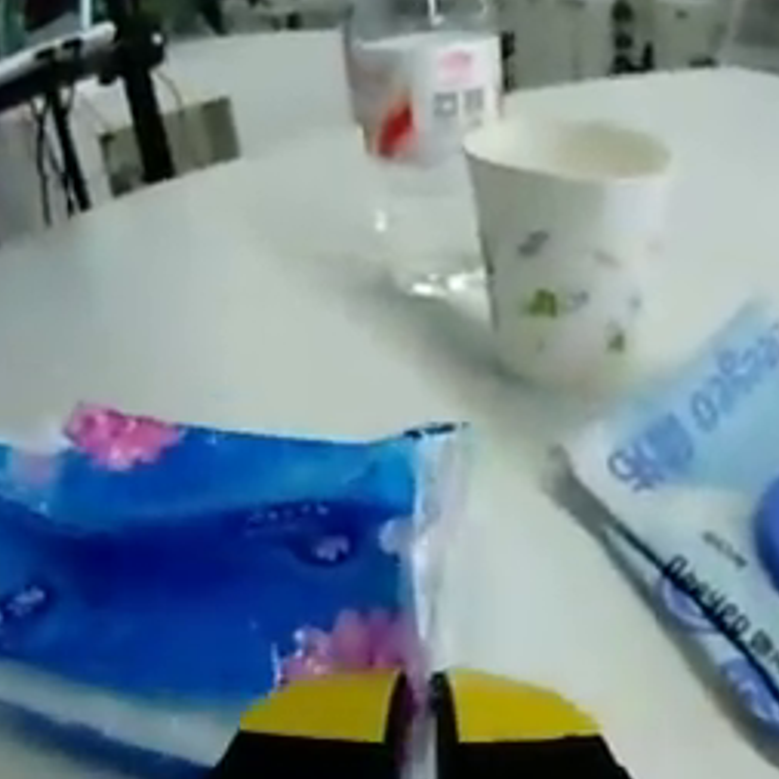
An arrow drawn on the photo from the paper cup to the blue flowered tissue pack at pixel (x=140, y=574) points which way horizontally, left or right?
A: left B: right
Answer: A
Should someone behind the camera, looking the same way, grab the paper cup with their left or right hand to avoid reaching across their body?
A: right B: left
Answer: A
